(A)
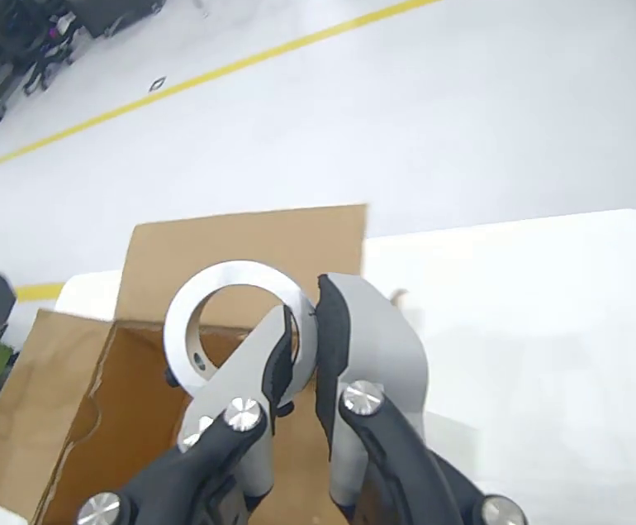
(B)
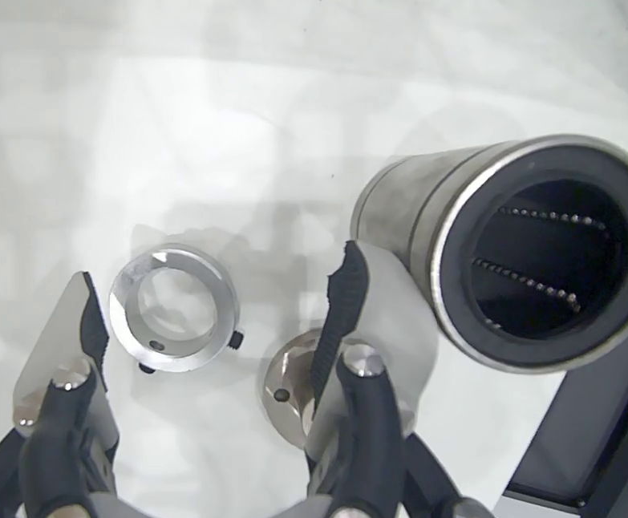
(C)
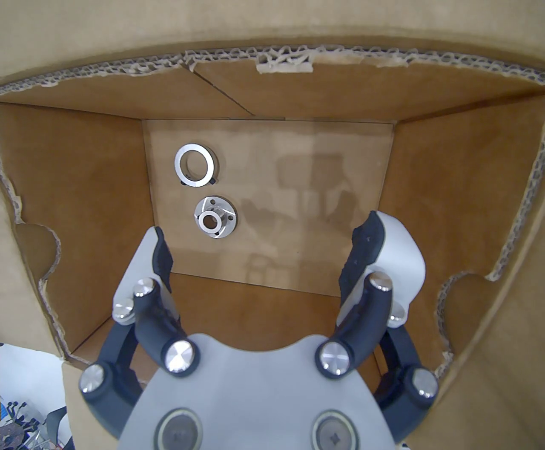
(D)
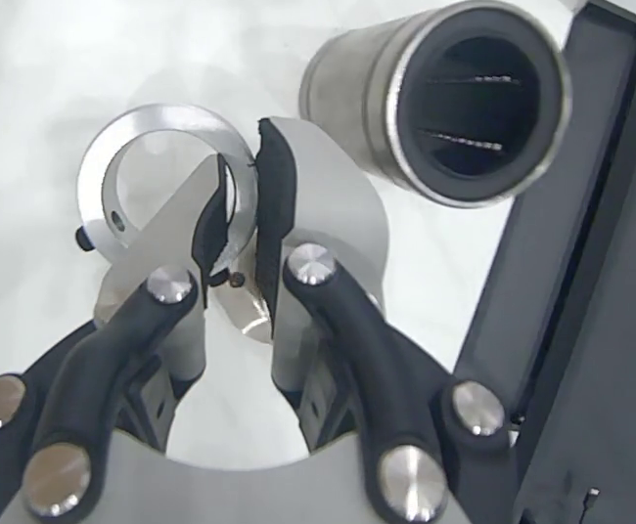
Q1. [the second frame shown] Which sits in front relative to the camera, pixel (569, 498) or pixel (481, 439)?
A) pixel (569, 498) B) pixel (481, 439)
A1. B

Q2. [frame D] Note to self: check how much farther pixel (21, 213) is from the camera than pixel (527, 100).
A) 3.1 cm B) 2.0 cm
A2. A

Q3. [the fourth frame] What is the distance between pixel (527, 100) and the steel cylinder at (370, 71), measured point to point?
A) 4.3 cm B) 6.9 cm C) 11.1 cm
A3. A

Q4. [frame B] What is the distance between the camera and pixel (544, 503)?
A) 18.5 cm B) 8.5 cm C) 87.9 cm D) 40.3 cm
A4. C

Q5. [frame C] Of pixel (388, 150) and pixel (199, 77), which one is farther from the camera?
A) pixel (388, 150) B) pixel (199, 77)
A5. A

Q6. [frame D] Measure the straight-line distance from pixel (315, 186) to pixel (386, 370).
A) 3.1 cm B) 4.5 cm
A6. B

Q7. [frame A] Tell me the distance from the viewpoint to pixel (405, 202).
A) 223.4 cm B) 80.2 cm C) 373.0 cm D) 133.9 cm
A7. D

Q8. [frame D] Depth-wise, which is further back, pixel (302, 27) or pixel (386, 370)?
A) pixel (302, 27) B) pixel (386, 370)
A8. A

